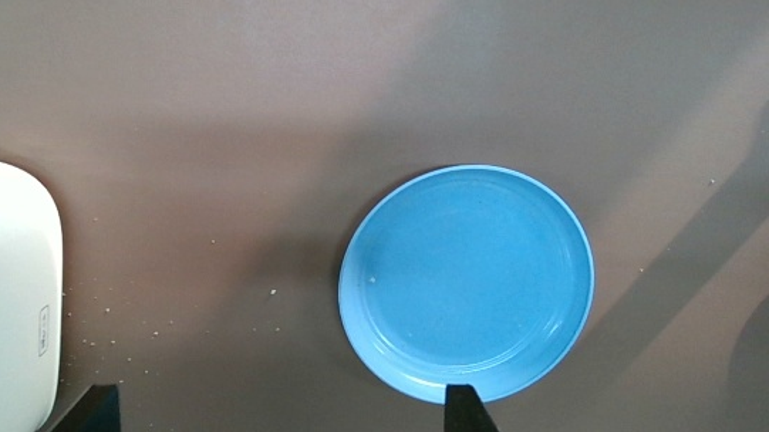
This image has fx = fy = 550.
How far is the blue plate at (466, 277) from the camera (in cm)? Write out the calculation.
Physical size ≈ 19.8 cm
Edges: (340, 284), (593, 284)
Apparent size = 593 - 340 = 253 px
Distance = focal length · physical size / apparent size = 550 · 19.8 / 253 = 43.0 cm
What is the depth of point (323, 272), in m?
0.45
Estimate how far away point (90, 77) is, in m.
0.41
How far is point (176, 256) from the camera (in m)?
0.44
